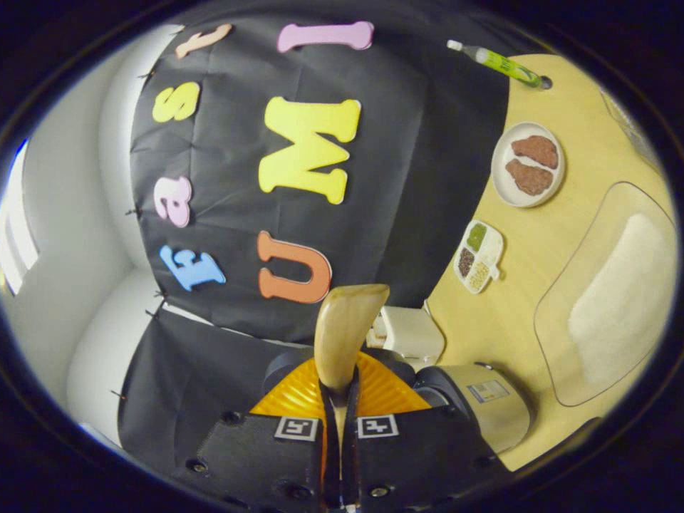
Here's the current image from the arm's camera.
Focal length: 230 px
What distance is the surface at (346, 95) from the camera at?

About 48.7 cm

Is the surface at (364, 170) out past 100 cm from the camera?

No

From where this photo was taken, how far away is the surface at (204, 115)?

About 53.9 cm

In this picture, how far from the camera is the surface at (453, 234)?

About 66.5 cm

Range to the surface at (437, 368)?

About 30.6 cm

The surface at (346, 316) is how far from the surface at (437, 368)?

About 32.1 cm

